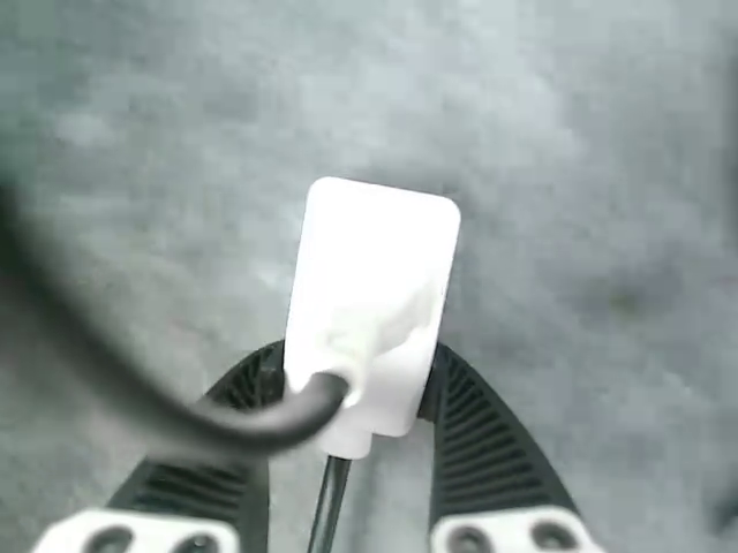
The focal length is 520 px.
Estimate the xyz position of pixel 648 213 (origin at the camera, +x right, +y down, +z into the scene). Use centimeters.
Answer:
(6.0, -1.4, 11.7)

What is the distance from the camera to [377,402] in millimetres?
112

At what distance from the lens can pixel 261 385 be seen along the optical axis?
10.9cm

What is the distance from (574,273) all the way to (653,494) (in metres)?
0.058

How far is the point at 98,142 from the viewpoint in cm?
11.7

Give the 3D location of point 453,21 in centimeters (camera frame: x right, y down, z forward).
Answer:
(1.6, -5.5, 11.2)

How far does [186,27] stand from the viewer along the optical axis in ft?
0.372

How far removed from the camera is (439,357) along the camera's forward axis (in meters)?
0.119

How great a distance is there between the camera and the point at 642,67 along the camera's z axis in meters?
0.112

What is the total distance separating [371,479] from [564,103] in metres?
0.098

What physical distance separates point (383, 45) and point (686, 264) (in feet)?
0.274

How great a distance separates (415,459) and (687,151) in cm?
9.4

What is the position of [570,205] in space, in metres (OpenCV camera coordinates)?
(0.043, -0.016, 0.117)

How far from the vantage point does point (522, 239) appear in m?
0.118

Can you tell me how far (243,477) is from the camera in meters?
0.088

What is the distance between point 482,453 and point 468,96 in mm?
74

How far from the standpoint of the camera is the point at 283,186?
0.385 feet

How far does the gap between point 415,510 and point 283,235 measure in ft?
0.244
